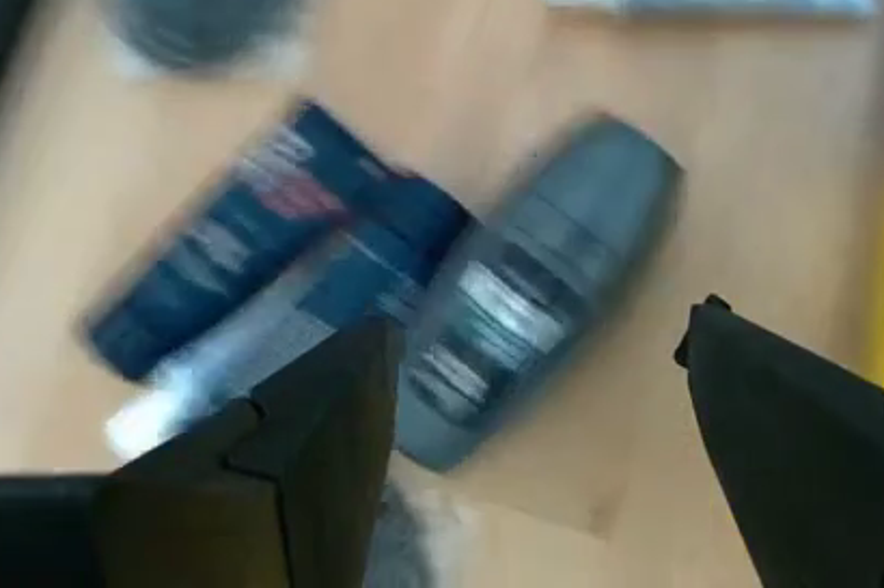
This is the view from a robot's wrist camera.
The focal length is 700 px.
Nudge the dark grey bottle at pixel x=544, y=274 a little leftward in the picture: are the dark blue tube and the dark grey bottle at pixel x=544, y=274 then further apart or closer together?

closer together

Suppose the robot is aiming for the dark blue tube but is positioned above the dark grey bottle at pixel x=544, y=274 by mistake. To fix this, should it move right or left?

left

